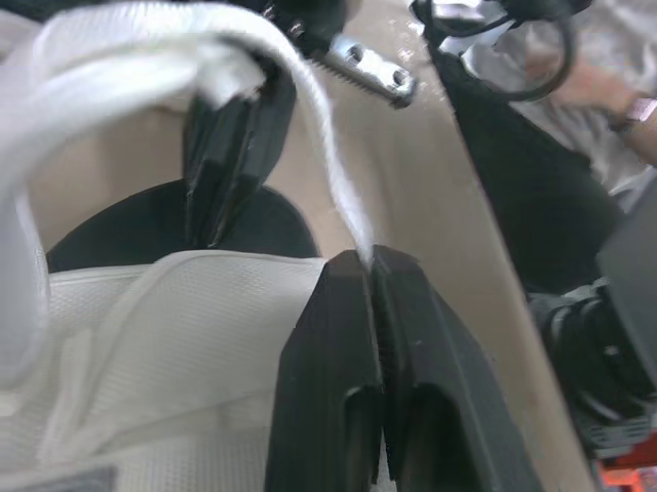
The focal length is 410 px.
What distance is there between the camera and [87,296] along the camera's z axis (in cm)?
9.2

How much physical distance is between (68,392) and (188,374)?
0.081ft

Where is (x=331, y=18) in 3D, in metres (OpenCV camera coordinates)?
(0.000, -0.076, 0.135)

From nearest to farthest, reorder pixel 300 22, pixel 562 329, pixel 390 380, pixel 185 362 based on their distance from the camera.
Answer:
1. pixel 390 380
2. pixel 185 362
3. pixel 300 22
4. pixel 562 329

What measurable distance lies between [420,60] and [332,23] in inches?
11.75

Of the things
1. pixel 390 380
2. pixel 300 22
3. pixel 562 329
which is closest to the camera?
pixel 390 380

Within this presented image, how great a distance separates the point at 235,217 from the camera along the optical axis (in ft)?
0.43

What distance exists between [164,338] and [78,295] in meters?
0.02

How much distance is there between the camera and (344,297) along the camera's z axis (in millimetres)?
70

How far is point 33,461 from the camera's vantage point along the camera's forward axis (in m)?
0.08

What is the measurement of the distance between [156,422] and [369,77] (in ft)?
0.42

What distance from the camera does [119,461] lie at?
0.256 feet

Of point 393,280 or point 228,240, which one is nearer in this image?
point 393,280

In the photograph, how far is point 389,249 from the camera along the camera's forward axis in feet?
0.28

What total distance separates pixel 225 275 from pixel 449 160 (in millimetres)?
222

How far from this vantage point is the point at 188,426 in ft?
0.27

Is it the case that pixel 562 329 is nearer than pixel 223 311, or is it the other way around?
pixel 223 311

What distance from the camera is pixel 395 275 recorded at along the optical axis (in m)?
0.07

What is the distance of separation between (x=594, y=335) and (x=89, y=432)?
31.2 cm

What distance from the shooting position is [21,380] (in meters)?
0.08

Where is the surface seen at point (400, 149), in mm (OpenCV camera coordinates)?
(45, -63, 265)

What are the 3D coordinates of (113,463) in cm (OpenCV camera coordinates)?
(-4.2, 4.2, 7.8)

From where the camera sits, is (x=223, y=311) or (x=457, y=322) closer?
(x=457, y=322)
